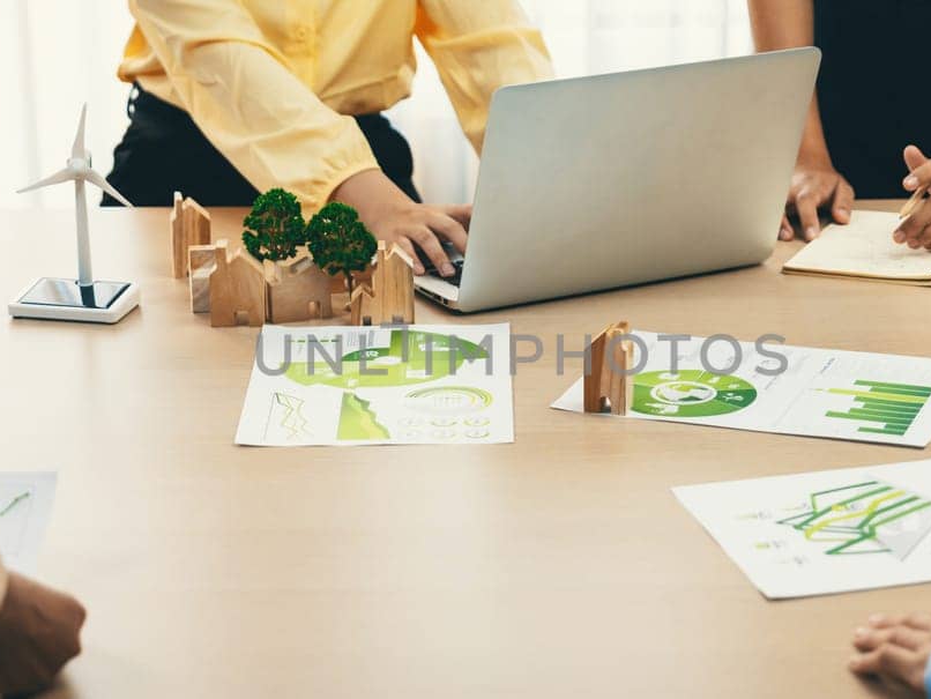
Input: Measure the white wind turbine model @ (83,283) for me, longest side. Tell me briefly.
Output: I'd guess 0.18 m.
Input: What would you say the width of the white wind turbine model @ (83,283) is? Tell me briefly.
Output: About 0.09 m across.
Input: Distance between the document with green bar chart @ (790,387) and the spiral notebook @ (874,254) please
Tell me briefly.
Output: It's about 0.37 m.
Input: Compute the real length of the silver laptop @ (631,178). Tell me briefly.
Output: About 0.36 m, I think.
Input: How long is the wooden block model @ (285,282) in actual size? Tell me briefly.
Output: About 0.20 m.
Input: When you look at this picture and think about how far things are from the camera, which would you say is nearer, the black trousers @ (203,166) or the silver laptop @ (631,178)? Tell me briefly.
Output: Closer: the silver laptop
